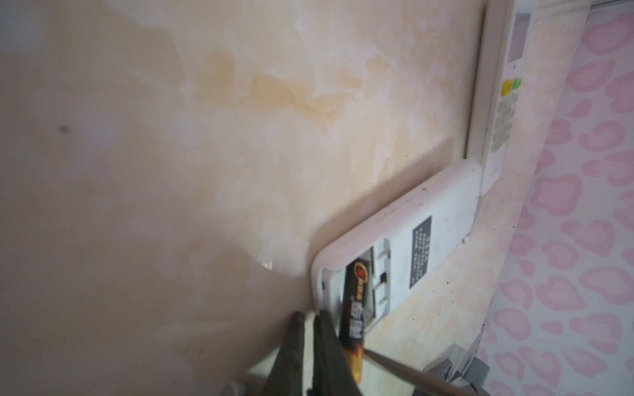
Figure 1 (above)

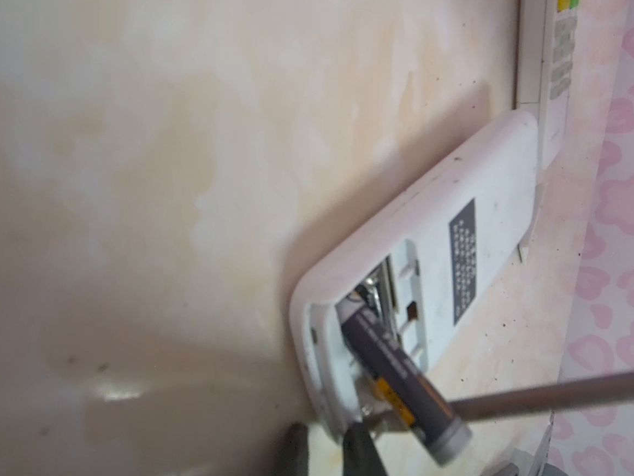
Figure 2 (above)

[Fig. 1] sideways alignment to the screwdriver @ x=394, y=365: Right by 3.2 cm.
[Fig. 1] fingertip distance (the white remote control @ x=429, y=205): 8.1 cm.
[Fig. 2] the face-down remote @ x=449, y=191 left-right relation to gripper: Right.
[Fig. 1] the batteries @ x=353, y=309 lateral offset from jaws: Right by 1.9 cm.
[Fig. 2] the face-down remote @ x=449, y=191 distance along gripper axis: 4.0 cm.
